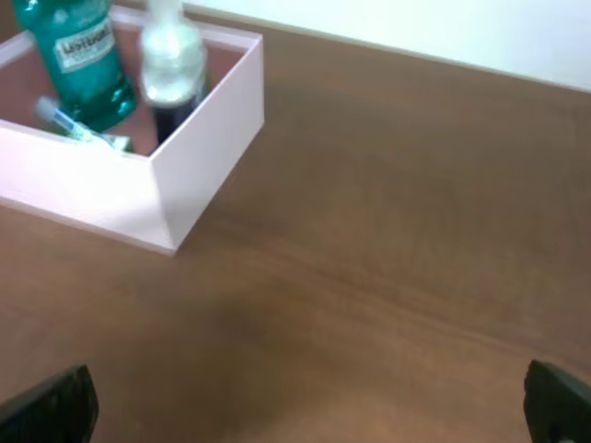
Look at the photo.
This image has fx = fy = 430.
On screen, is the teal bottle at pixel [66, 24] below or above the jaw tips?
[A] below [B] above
B
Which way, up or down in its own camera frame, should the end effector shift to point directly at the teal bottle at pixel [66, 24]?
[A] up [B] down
A
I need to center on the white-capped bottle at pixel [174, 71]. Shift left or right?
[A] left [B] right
A
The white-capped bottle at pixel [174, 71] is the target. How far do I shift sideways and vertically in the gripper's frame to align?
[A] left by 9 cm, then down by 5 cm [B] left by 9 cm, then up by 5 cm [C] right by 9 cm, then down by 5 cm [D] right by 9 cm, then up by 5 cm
B
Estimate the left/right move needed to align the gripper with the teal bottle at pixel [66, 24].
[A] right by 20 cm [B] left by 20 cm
B
